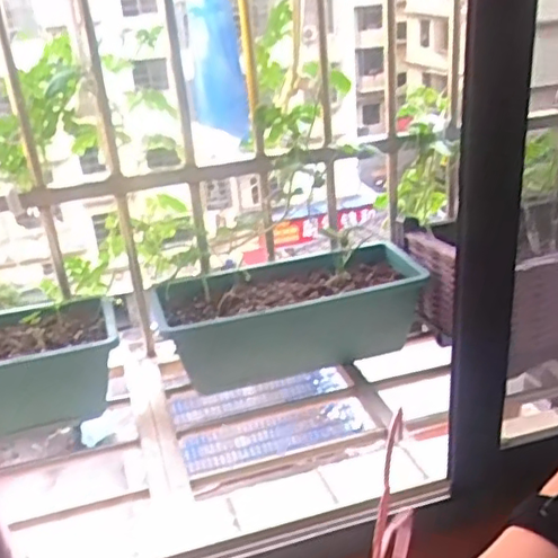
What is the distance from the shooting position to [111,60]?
1.203 meters

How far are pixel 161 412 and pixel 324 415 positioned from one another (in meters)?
0.254

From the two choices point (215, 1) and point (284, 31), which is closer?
point (215, 1)

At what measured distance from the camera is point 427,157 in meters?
1.285

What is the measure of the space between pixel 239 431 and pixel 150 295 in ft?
0.980

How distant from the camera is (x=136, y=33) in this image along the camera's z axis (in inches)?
44.89

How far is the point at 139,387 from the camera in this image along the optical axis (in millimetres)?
1203

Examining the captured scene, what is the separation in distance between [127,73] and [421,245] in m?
0.574

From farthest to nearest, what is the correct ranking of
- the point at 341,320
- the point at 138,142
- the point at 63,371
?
the point at 138,142, the point at 341,320, the point at 63,371

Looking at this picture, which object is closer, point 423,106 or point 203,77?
point 203,77

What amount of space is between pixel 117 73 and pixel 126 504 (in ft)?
2.325

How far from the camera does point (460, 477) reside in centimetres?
68.0

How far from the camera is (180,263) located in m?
1.227

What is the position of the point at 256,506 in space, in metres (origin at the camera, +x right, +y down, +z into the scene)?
(-0.025, 0.249, 0.762)

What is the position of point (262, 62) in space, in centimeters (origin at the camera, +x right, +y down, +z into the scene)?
(-2.8, -35.6, 118.3)

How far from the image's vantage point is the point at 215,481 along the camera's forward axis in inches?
37.89

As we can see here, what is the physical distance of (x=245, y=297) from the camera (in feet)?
3.963

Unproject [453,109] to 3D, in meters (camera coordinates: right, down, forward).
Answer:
(0.331, -0.320, 1.352)

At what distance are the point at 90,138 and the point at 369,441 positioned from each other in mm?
637

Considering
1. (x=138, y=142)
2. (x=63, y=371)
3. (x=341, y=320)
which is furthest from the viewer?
(x=138, y=142)

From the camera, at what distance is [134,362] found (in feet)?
4.152

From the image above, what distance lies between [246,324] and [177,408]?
0.167 m

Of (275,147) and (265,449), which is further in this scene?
(275,147)
